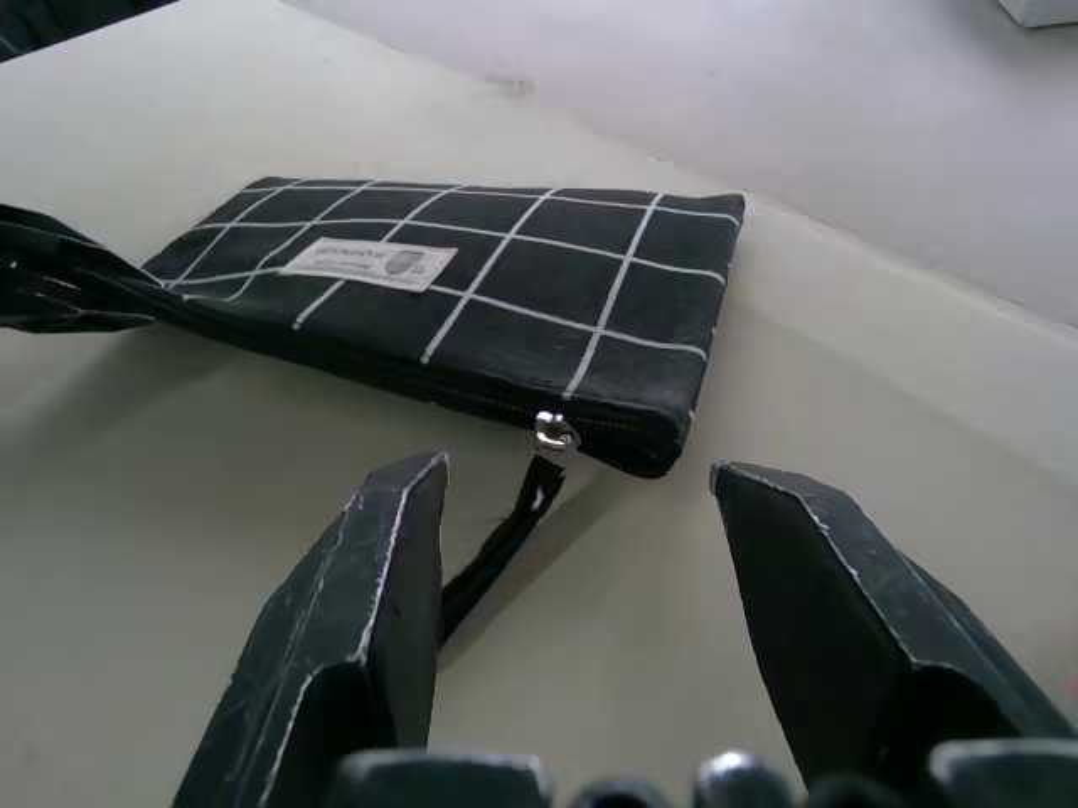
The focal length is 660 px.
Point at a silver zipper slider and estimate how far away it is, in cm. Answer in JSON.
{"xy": [556, 438], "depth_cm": 15.2}
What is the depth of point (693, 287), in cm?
18.5
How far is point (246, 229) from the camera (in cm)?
24.8
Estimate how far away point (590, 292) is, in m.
0.187
